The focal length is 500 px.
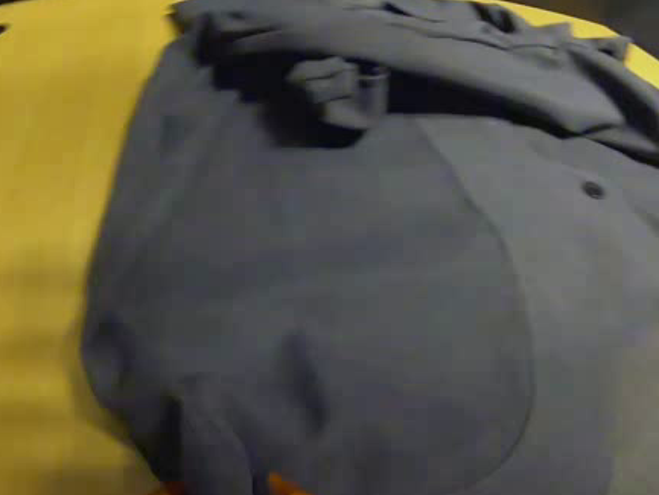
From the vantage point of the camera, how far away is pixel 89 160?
235 millimetres

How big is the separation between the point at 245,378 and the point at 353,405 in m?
0.037

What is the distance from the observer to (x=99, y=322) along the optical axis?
0.163 meters

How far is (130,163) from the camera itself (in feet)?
0.733

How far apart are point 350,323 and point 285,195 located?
7.6cm

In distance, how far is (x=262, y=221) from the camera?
201mm

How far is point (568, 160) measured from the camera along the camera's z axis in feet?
0.902

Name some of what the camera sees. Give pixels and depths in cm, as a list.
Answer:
- dark grey shirt [387,290]: 18.5 cm

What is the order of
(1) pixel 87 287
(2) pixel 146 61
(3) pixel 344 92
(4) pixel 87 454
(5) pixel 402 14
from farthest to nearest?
(5) pixel 402 14
(2) pixel 146 61
(3) pixel 344 92
(1) pixel 87 287
(4) pixel 87 454

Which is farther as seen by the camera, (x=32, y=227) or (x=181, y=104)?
(x=181, y=104)

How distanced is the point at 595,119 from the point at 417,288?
21.9cm

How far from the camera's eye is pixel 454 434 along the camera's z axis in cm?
14.9

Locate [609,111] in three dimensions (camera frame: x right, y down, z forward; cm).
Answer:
(20.6, -11.2, 29.7)

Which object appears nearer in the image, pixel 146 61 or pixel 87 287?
pixel 87 287

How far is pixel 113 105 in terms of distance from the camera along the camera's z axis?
27.5 cm

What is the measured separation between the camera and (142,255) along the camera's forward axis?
0.611 ft

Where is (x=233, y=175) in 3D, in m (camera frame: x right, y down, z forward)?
(-0.044, -0.038, 0.221)

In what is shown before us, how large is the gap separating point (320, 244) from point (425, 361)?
67 mm
